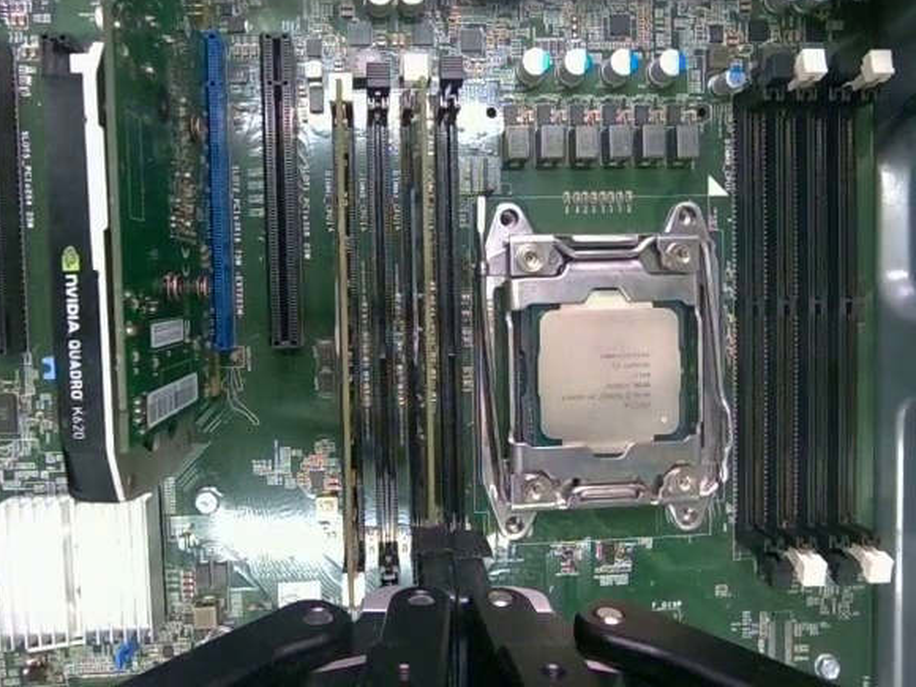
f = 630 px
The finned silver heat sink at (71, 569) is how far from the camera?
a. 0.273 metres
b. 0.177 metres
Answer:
b
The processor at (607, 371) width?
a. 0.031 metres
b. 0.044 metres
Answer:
b
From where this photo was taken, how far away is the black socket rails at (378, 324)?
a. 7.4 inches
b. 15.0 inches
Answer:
a
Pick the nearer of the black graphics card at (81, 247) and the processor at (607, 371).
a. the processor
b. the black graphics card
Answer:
b
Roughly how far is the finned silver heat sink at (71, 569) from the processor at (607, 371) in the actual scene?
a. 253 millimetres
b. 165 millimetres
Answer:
b
